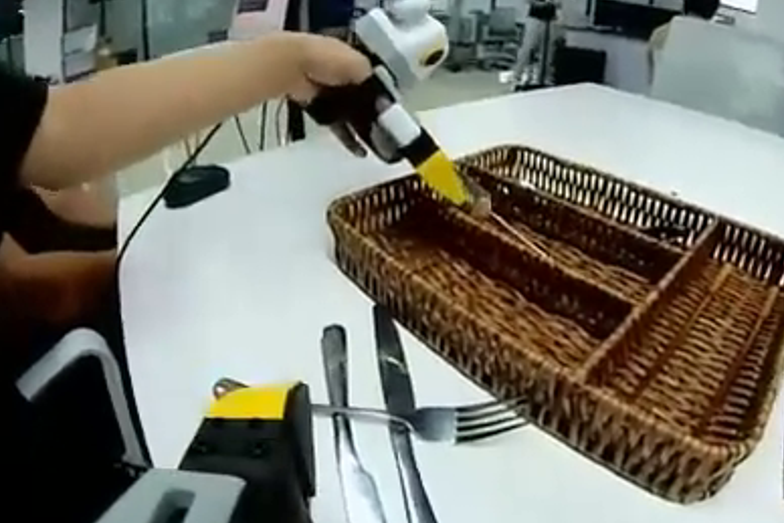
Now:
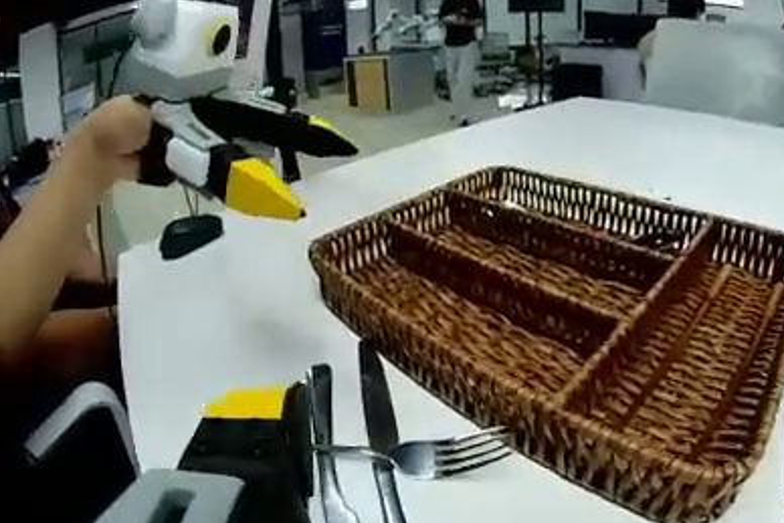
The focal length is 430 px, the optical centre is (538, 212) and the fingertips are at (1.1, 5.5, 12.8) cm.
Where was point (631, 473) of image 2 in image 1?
[642, 447]
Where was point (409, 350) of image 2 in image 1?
[427, 318]
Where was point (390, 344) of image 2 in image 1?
[408, 310]
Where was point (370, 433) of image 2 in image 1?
[386, 396]
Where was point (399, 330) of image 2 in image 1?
[421, 297]
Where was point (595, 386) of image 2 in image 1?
[607, 365]
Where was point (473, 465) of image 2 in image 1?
[489, 432]
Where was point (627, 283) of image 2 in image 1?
[634, 271]
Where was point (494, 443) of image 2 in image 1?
[508, 413]
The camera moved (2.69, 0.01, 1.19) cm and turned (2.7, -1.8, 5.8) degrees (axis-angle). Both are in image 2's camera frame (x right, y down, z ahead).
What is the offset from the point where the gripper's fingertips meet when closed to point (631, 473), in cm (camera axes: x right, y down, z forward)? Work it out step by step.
Same point in image 1: (642, 447)
Lens distortion: too large to triangulate
Depth by eye ≈ 16.5 cm
Right of the camera ≈ 4.2 cm
Down from the camera ≈ 11.8 cm
Offset = (right, down, depth) - fingertips = (4.2, 11.8, 16.5) - (1.1, 5.5, 12.8) = (3.1, 6.3, 3.7) cm
Between the fingers? no
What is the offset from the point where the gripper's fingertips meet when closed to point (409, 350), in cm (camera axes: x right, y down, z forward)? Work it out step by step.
Same point in image 1: (427, 318)
Lens distortion: too large to triangulate
Depth by eye ≈ 25.1 cm
Right of the camera ≈ -8.1 cm
Down from the camera ≈ 8.7 cm
Offset = (right, down, depth) - fingertips = (-8.1, 8.7, 25.1) - (1.1, 5.5, 12.8) = (-9.2, 3.2, 12.3) cm
Between the fingers? no
